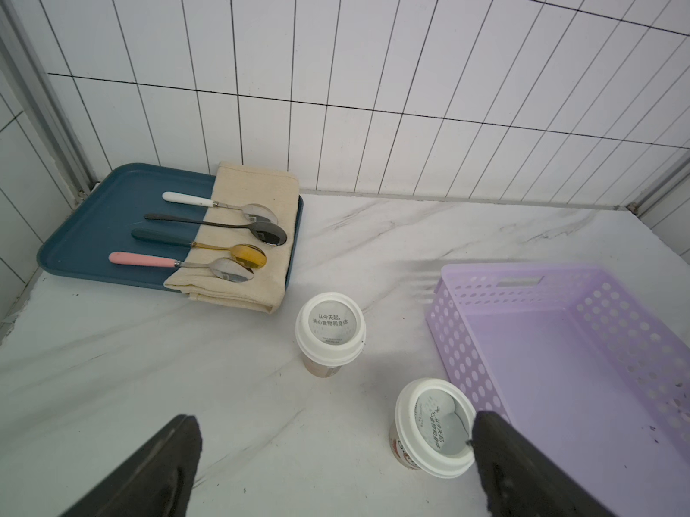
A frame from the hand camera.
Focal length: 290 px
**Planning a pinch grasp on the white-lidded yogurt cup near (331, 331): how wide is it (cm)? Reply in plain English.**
Somewhere near 6.7cm.

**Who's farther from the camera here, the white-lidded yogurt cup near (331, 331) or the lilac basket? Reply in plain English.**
Farther: the lilac basket

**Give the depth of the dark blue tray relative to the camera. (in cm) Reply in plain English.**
I'd say 40.0cm.

